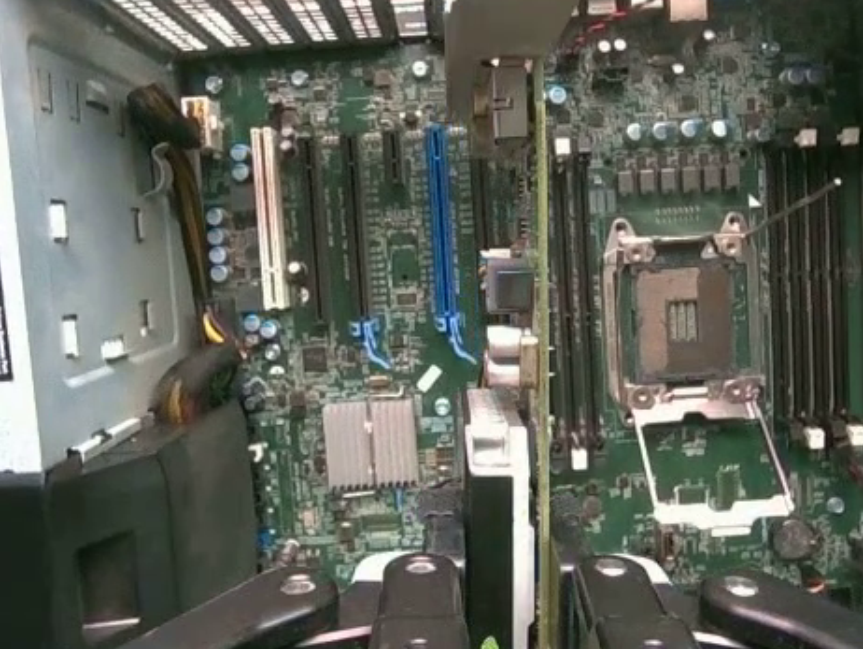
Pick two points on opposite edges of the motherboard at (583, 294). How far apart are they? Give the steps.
Real size ~ 31.2 cm
Edges: (219, 313), (859, 280)
Apparent size = sqrt((859 - 219)**2 + (313 - 280)**2) = 641 px
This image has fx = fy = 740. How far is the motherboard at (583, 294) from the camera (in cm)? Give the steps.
Depth = focal length * real size / apparent size = 740 * 31.2 / 641 = 36.0 cm
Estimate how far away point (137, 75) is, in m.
0.312
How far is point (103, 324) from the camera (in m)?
0.269
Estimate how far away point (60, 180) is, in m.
0.246
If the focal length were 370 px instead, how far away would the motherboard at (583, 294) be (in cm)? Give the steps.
Depth = focal length * real size / apparent size = 370 * 31.2 / 641 = 18.0 cm
